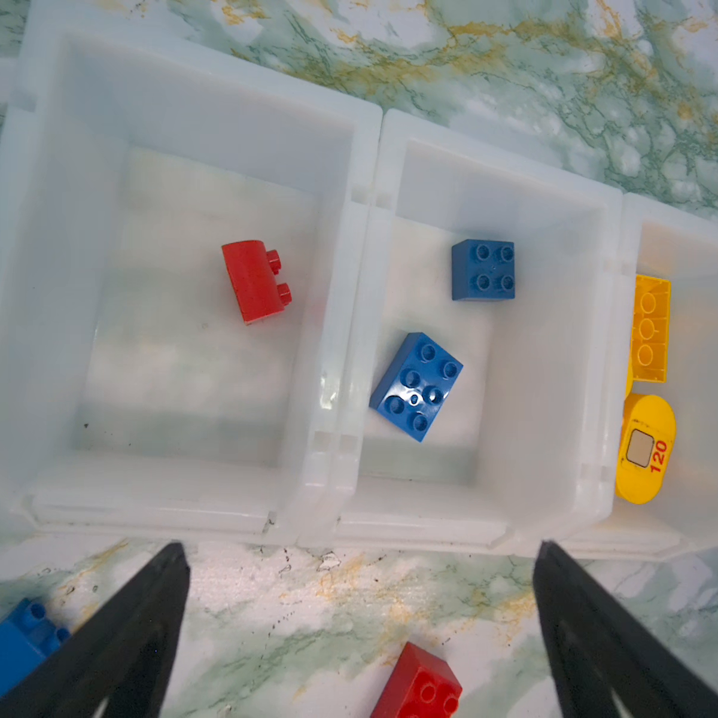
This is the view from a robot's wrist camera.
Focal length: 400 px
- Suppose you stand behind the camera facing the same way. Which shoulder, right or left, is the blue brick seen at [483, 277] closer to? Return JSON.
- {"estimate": "right"}
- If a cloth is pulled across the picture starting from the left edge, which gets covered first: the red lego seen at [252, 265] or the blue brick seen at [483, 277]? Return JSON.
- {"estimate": "the red lego"}
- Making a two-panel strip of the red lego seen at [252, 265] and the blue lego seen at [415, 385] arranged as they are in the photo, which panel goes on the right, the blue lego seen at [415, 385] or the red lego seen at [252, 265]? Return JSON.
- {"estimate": "the blue lego"}
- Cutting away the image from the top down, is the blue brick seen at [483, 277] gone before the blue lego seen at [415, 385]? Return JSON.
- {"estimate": "yes"}
